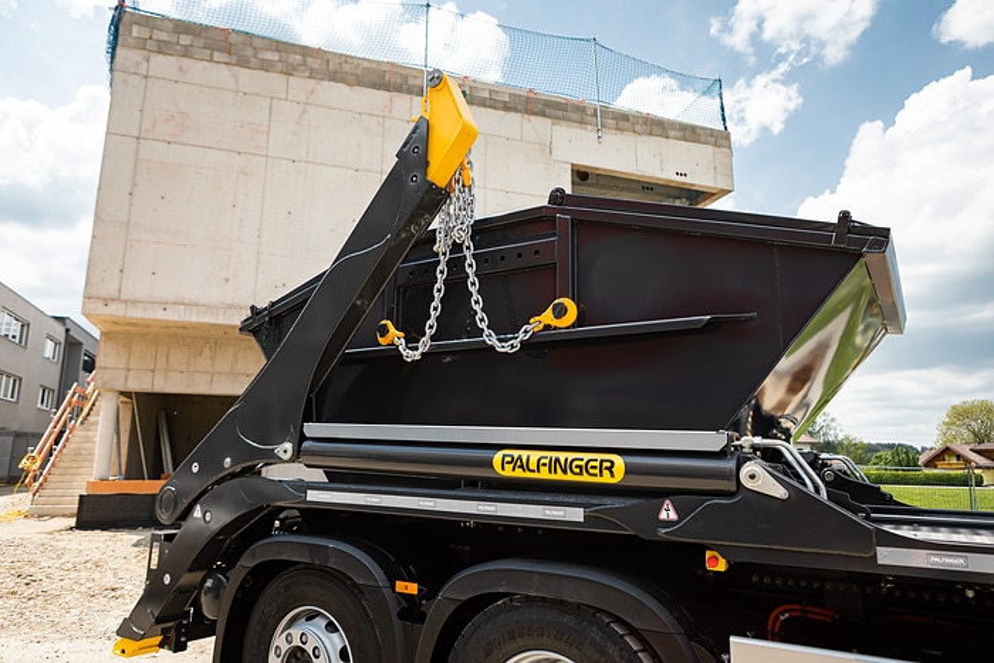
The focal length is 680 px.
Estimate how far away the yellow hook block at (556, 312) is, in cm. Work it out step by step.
Edges: (535, 331), (574, 301)
Real size ≈ 22.2 cm
Apparent size = √((574 - 535)² + (331 - 301)²) = 49 px
Distance from the camera = focal length · real size / apparent size = 680 · 22.2 / 49 = 308.1 cm
